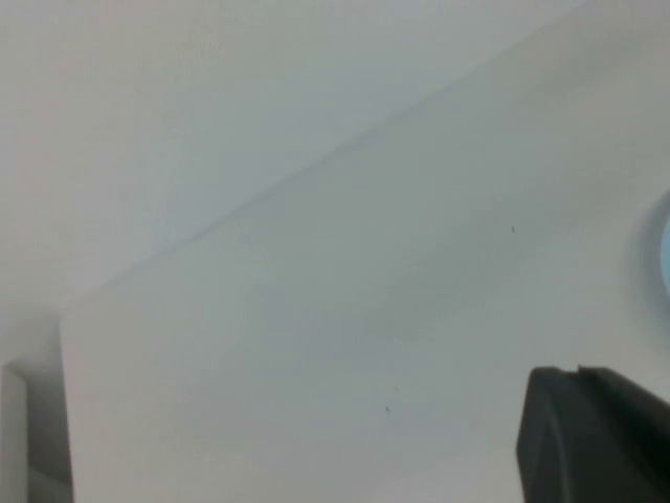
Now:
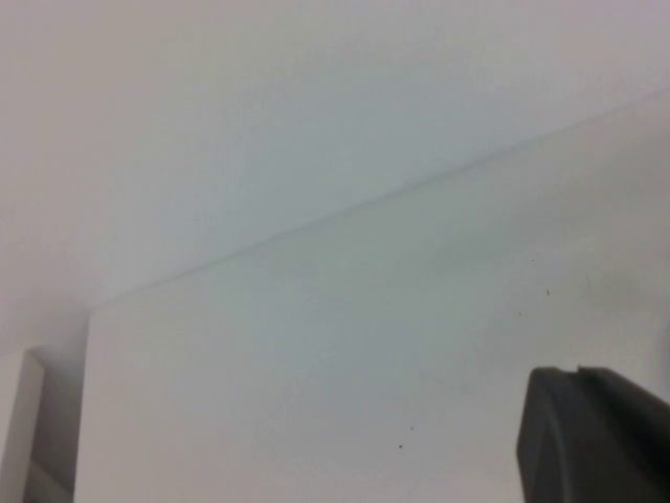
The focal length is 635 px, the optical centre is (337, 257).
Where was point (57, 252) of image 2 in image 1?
[9, 265]
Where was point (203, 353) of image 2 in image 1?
[179, 345]
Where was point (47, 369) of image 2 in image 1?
[28, 380]
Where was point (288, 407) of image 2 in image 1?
[272, 388]
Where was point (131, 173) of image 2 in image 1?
[68, 173]
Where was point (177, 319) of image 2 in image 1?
[147, 312]
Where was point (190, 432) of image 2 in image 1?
[179, 428]
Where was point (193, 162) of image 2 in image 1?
[131, 151]
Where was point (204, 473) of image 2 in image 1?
[200, 467]
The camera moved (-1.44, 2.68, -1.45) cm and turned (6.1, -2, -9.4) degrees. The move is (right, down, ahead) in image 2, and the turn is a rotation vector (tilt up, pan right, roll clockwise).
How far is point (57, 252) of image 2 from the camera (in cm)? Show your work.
In image 1: (9, 265)
Lens distortion: small
Corrected for the turn = (9, 265) rotated by (-6.1, 2, 9.4) degrees = (33, 281)
Parallax in y = 281 − 252 = 29 px
Pixels from centre = 281 − 257 = 24 px
Depth = (focal length × move down − pixels from centre × move ahead) / parallax = (635 × 2.68 − 24 × (-1.45)) / 29 = (1701.8 − (-34.8)) / 29 = 1736.6 / 29 = 59.9 cm
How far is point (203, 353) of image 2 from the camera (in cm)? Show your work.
In image 1: (179, 345)
Lens distortion: small
Corrected for the turn = (179, 345) rotated by (-6.1, 2, 9.4) degrees = (182, 388)
Parallax in y = 388 − 353 = 35 px
Pixels from centre = 388 − 257 = 131 px
Depth = (focal length × move down − pixels from centre × move ahead) / parallax = (635 × 2.68 − 131 × (-1.45)) / 35 = (1701.8 − (-189.95)) / 35 = 1891.75 / 35 = 54.0 cm
